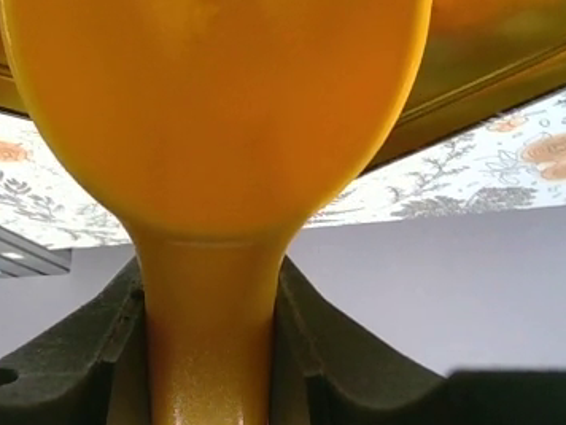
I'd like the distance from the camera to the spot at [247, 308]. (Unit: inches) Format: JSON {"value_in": 4.0}
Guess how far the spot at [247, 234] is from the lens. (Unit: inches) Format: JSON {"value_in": 3.7}
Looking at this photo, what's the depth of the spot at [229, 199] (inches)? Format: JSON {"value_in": 3.6}
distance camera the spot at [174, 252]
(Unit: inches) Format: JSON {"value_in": 3.8}
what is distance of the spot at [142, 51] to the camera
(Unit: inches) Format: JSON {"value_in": 3.3}
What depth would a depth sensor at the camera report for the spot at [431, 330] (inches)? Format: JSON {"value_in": 18.7}
